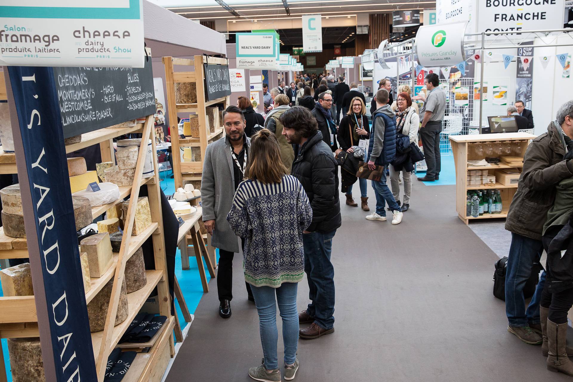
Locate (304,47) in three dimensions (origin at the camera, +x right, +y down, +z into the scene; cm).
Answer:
(62, -486, 1612)

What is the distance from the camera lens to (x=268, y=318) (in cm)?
292

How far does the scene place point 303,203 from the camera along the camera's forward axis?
9.27 feet

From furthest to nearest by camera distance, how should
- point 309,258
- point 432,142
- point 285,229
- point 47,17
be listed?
point 432,142, point 309,258, point 285,229, point 47,17

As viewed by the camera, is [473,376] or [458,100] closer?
[473,376]

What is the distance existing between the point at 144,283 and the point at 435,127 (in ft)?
20.9

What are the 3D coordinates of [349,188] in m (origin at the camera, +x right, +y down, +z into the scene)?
(0.97, -0.04, 7.24)

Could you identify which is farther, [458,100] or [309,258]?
[458,100]

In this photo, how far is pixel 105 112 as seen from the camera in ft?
7.89

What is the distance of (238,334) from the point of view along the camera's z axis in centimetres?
364

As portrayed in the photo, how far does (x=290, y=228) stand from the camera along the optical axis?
2812 mm

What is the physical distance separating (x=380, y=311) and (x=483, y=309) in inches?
33.2

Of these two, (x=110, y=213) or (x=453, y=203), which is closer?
(x=110, y=213)

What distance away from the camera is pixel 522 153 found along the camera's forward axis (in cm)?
601

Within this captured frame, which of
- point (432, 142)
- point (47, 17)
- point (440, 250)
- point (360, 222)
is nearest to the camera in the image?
point (47, 17)

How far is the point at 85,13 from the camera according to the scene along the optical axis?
60.2 inches

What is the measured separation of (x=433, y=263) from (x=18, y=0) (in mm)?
4337

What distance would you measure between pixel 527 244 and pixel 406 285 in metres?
1.34

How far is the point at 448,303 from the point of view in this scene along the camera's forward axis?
4012mm

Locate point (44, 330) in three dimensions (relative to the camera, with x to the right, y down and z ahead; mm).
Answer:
(-868, 500, 1706)

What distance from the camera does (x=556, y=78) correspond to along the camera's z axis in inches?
378

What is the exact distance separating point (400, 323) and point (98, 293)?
7.52 ft

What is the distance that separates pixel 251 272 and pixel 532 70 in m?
10.1
